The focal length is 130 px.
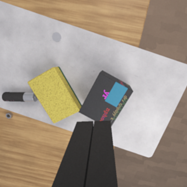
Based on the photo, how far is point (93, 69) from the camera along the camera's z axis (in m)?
0.279

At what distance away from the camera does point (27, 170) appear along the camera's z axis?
37.8 cm

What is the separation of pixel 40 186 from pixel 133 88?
1.208 ft

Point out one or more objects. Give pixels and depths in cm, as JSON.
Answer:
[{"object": "coin", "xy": [56, 36], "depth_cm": 27.2}, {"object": "battery", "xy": [19, 97], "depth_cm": 29.8}, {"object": "nut", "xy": [8, 116], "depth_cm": 33.9}, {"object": "box", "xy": [106, 98], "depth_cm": 23.3}, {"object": "sponge", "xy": [55, 94], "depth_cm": 27.5}]

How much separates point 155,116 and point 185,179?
112.5 cm

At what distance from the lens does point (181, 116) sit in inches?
35.07

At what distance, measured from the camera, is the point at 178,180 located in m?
1.023

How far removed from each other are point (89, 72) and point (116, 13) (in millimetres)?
125

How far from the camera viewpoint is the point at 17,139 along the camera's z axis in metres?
0.356

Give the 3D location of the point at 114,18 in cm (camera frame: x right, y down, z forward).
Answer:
(4.1, -14.5, 25.1)

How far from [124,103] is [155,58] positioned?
0.114 meters

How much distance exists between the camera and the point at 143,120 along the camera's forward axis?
0.953ft

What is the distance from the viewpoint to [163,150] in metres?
0.977

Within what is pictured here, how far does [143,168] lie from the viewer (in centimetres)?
104.1

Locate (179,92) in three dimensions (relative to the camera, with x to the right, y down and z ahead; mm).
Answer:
(181, -2, 263)
